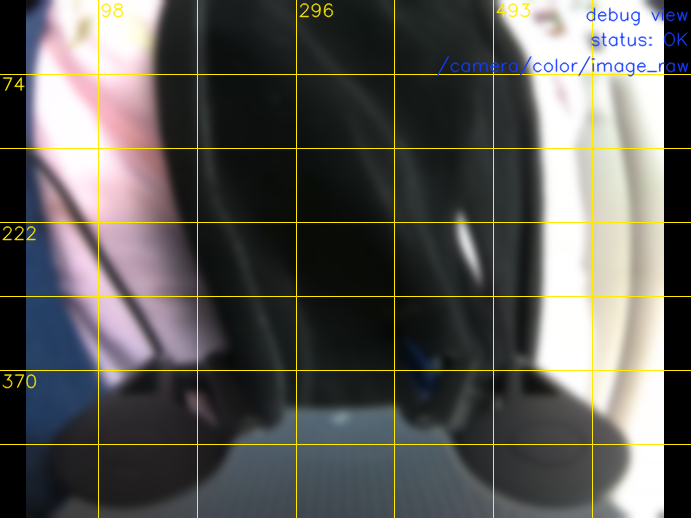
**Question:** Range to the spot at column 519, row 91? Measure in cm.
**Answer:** 35.8 cm

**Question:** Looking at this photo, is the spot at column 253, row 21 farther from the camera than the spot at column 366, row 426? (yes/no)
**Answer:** Yes

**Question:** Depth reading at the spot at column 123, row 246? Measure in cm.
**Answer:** 9.0 cm

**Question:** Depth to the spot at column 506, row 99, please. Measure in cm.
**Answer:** 33.6 cm

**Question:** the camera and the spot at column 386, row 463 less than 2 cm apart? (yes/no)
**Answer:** No

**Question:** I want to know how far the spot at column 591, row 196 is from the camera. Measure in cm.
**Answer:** 83.9 cm

